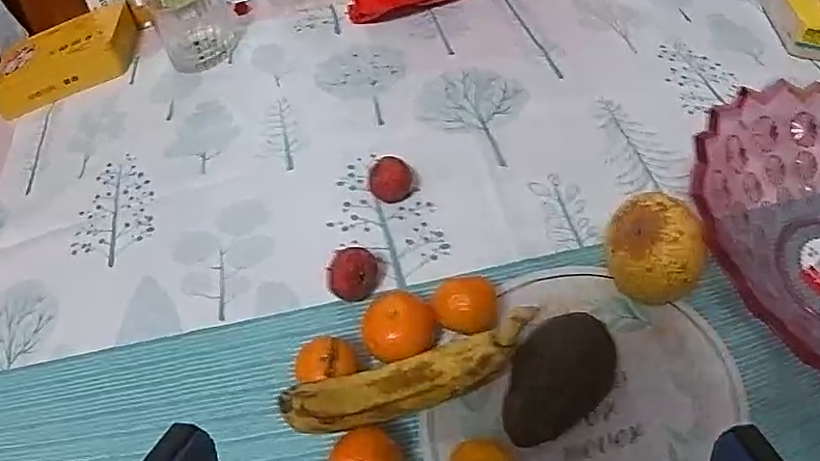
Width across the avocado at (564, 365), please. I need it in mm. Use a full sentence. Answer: The true width of the avocado at (564, 365) is 55 mm.
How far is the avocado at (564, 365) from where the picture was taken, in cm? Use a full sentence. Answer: The distance from the camera to the avocado at (564, 365) is 31.0 cm.
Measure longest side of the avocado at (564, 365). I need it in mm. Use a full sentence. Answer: The object referred to as the avocado at (564, 365) is roughly 79 mm long.
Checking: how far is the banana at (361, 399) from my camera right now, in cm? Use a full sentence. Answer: Seen from the camera, the banana at (361, 399) lies at a depth of 30.9 cm.
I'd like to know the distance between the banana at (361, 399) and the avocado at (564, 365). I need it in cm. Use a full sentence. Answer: Measured in 3D, the distance from the banana at (361, 399) to the avocado at (564, 365) is 11.0 cm.
